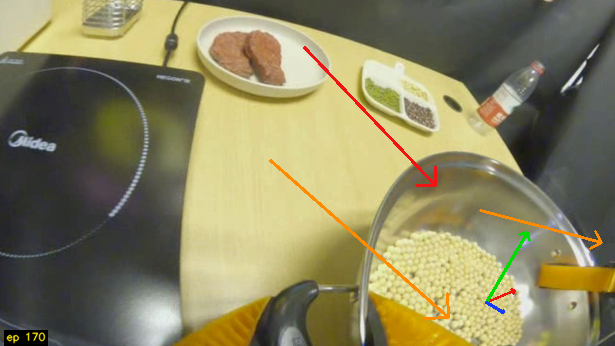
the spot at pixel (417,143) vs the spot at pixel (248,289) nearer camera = The spot at pixel (248,289)
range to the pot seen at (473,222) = 24.8 cm
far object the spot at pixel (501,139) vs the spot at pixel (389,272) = The spot at pixel (501,139)
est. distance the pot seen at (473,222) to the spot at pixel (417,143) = 24.8 cm
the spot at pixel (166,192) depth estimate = 21.9 cm
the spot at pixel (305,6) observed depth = 56.3 cm
